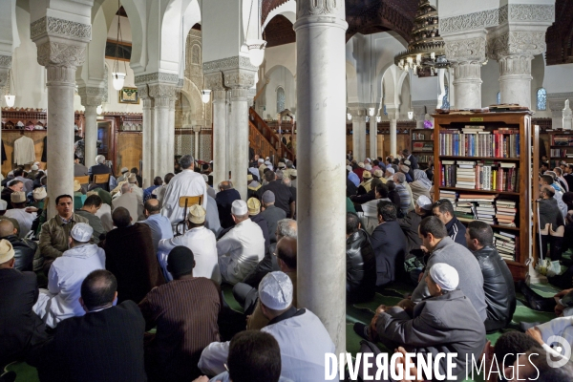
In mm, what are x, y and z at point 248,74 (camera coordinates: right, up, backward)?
(-661, 2051, -7988)

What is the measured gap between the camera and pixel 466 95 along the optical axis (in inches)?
243

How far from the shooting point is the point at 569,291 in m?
3.12

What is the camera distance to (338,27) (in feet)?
9.12

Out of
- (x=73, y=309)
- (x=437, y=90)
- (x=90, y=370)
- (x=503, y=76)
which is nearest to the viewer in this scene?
(x=90, y=370)

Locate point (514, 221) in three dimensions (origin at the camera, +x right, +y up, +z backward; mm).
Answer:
(2422, -320, -4844)

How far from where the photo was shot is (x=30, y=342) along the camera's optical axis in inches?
115

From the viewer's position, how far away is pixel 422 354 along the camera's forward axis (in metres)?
2.68

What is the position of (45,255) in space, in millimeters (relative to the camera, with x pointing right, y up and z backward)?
(-2353, -629, -4445)

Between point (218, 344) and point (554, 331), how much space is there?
5.78ft

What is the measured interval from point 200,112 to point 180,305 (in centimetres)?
1578

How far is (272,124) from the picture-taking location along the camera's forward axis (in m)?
19.8

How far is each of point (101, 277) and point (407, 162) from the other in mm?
9919

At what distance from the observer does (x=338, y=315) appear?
2.81 metres

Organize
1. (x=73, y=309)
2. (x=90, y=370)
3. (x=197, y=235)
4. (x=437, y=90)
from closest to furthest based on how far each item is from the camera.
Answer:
(x=90, y=370)
(x=73, y=309)
(x=197, y=235)
(x=437, y=90)

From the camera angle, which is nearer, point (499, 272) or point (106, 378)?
point (106, 378)

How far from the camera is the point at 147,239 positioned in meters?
3.87

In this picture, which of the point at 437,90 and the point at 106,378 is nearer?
the point at 106,378

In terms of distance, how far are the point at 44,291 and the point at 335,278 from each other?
7.31 ft

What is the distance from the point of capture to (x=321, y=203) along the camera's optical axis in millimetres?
2738

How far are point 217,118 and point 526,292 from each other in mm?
6239

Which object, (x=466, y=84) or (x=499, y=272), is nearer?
(x=499, y=272)

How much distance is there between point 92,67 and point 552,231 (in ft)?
33.7
